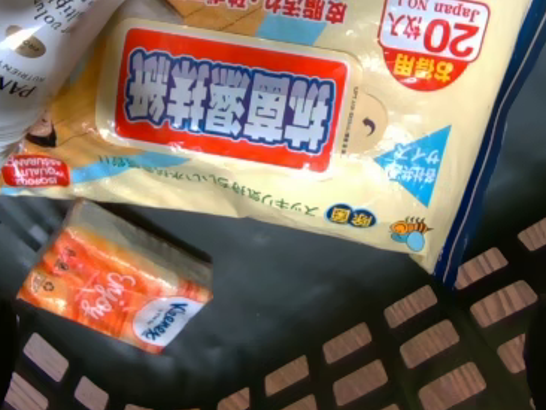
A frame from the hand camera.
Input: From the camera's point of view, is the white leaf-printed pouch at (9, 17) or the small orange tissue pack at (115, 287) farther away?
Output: small orange tissue pack
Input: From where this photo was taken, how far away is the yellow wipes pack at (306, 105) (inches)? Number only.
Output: 6.9
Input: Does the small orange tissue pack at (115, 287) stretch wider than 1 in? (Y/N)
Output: Y.
